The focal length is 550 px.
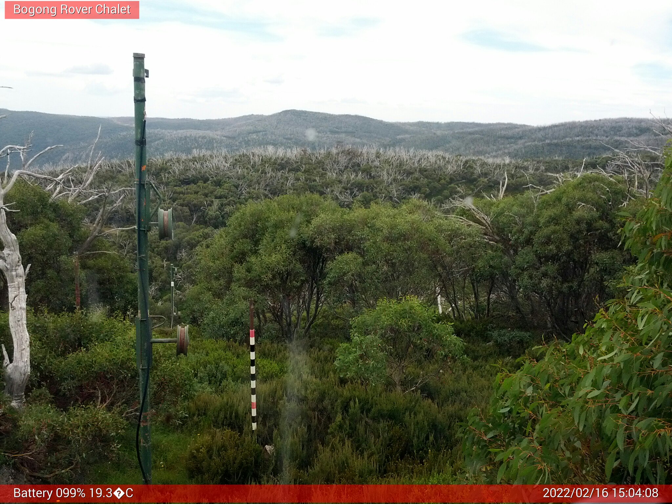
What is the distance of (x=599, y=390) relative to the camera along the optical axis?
8.89ft

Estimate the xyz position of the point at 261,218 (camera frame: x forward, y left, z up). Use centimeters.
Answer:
(1488, 202, 92)

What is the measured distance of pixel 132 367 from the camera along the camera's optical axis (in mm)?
7734

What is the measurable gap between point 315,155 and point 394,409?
56.1 meters

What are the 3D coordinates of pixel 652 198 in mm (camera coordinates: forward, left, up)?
(3941, -2274, 388)

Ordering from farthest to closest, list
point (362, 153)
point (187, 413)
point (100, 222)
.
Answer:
point (362, 153)
point (100, 222)
point (187, 413)

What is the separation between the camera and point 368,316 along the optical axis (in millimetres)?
10297

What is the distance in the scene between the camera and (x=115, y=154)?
59.1 metres

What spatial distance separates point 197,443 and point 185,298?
12958mm

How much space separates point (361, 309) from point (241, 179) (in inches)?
1294

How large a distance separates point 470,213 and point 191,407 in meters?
11.9

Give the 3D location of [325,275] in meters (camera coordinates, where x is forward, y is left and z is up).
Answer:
(15.44, 0.30, -0.67)

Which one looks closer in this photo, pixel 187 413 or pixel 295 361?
pixel 187 413

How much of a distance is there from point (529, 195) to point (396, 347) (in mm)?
8527

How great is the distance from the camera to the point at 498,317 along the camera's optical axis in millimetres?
19094

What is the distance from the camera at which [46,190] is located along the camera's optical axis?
606 inches

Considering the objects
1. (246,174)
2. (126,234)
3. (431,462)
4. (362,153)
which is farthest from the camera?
(362,153)

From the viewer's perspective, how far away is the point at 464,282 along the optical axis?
18.3 metres

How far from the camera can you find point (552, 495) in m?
3.02

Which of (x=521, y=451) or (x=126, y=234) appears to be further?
(x=126, y=234)

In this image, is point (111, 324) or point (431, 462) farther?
point (111, 324)

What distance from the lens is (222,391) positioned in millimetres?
10016

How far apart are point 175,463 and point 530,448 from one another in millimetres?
5406
